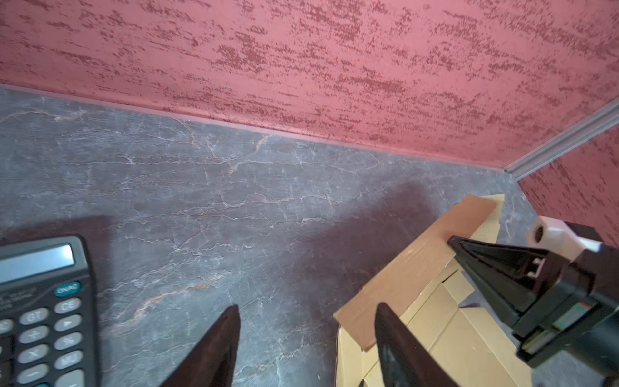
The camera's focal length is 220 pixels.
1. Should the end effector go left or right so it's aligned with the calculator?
Left
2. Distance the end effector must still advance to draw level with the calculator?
7.0 centimeters
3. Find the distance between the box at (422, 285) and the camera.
20.1 centimeters
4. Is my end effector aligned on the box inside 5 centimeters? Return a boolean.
False
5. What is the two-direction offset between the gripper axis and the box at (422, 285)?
10.8 centimeters right / 7.4 centimeters down
